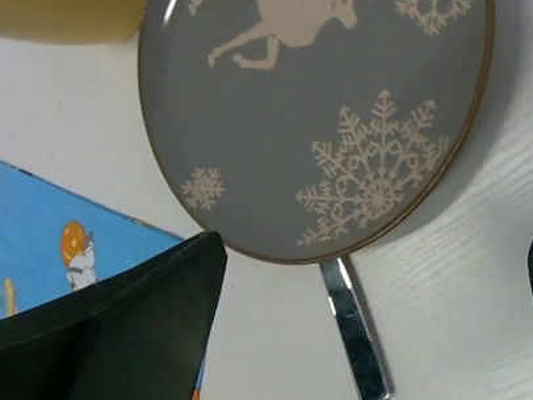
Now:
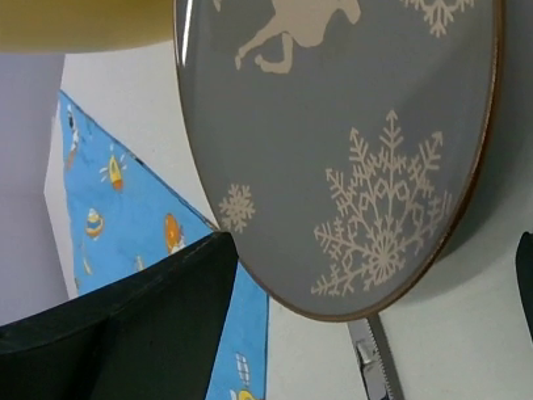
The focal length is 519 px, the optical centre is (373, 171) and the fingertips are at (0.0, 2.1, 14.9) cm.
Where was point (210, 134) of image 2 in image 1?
[172, 125]
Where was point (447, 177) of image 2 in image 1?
[441, 128]
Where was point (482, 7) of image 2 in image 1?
[474, 15]
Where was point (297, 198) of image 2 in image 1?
[276, 171]
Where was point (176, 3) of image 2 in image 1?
[149, 5]
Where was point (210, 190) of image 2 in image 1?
[171, 175]
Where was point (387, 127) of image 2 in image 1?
[379, 102]
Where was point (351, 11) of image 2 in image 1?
[346, 19]
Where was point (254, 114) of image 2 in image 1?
[227, 105]
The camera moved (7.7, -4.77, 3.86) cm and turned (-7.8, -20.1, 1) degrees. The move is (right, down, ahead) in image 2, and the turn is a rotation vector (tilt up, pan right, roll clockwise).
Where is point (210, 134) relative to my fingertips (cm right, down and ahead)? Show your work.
In image 1: (172, 125)
Lens distortion: small
With the camera's turn undone = (172, 125) rotated by (7.8, 20.1, -1) degrees = (360, 59)
Disparity in x = 360 - 210 = 150 px
Pixels from centre = 360 - 373 = -13 px
Depth = (focal length · move right - pixels from centre · move ahead) / disparity = (519 · 7.7 - (-13) · 3.86) / 150 = (3996.3 - (-50.18)) / 150 = 4046.48 / 150 = 27.0 cm
Right of the camera = (x - centre x) · depth / focal length = (210 - 373) · 27.0 / 519 = -8.5 cm
Down from the camera = (y - centre y) · depth / focal length = (134 - 171) · 27.0 / 519 = -1.9 cm
From the fingertips = (right, down, depth) - fingertips = (-8.5, -1.9, 27.0) - (0.0, 2.1, 14.9) = (-8.5, -4.0, 12.1) cm
Between the fingers? no
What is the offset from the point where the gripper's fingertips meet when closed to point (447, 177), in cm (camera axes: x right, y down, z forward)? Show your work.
In image 1: (441, 128)
Lens distortion: small
With the camera's turn undone = (441, 128) rotated by (7.8, 20.1, -1) degrees = (647, 42)
Disparity in x = 647 - 447 = 200 px
Pixels from centre = 647 - 373 = 274 px
Depth = (focal length · move right - pixels from centre · move ahead) / disparity = (519 · 7.7 - 274 · 3.86) / 200 = (3996.3 - 1057.64) / 200 = 2938.66 / 200 = 14.7 cm
Right of the camera = (x - centre x) · depth / focal length = (447 - 373) · 14.7 / 519 = 2.1 cm
Down from the camera = (y - centre y) · depth / focal length = (177 - 171) · 14.7 / 519 = 0.2 cm
From the fingertips = (right, down, depth) - fingertips = (2.1, 0.2, 14.7) - (0.0, 2.1, 14.9) = (2.1, -1.9, -0.2) cm
Between the fingers? maybe
